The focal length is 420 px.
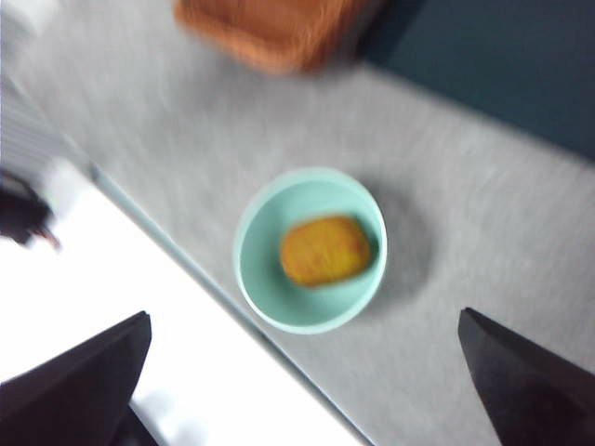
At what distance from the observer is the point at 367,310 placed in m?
0.33

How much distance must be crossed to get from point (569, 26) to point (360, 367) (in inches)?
12.04

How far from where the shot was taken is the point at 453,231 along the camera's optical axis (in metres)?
0.32

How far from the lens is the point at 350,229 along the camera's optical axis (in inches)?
12.11

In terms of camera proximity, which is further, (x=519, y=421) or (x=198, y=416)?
(x=198, y=416)

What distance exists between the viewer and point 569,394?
0.253 feet

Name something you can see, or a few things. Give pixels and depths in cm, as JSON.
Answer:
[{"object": "golden fruit", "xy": [325, 249], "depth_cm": 30.6}, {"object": "bowl", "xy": [265, 288], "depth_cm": 32.8}, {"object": "desk", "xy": [483, 232], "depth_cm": 30.9}]

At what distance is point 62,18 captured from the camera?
2.019 feet

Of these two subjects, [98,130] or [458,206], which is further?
[98,130]

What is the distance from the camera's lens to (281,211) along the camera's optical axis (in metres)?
0.34

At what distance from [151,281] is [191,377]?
107 mm

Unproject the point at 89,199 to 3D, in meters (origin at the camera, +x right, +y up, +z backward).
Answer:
(-0.248, 0.026, -0.486)

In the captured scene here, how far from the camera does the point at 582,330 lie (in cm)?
27.0

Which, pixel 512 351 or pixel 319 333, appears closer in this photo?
pixel 512 351

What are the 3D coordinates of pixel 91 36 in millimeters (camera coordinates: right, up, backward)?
(-290, 252, -571)

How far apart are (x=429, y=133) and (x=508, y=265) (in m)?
0.12

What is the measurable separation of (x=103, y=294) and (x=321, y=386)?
25.6cm

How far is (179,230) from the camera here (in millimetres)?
422
